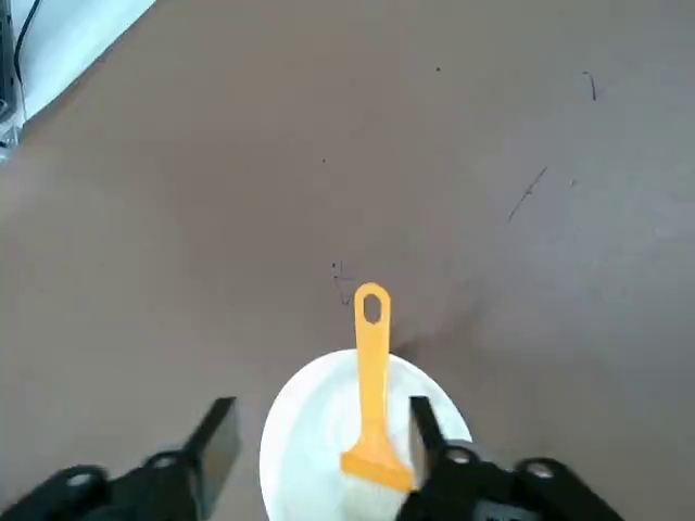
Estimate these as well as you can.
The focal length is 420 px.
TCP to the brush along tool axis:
7 centimeters
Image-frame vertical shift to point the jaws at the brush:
down
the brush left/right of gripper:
right
